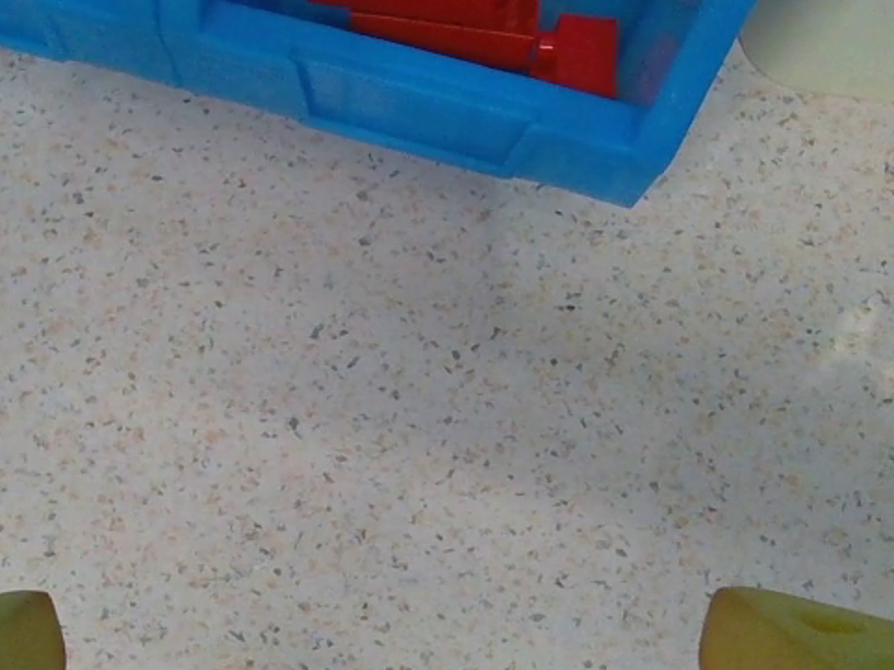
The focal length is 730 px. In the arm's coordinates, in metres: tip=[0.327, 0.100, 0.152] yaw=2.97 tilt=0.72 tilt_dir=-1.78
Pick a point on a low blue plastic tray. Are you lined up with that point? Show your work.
Low blue plastic tray: pixel (201, 8)
Where the gripper would land if lowered vertically: (364, 583)
Gap right in the picture ≈ -0.047 m
Gap up in the picture ≈ 0.158 m
Picture right, in the arm's axes = (cos(yaw), sin(yaw)) = (cos(2.97), sin(2.97)) = (-0.985, 0.171)
Picture up, in the arm's axes = (-sin(yaw), cos(yaw)) = (-0.171, -0.985)
Move = gap right · picture right + gap up · picture up = -0.047 · (-0.985, 0.171) + 0.158 · (-0.171, -0.985) = (0.019, -0.164) m
New position = tip + move = (0.327, 0.100) + (0.019, -0.164) = (0.346, -0.064) m
Length of the move = √(0.019² + (-0.164)²) = 0.165 m
Lined up (within 0.02 m)? 0.165 ≥ 0.02, so no
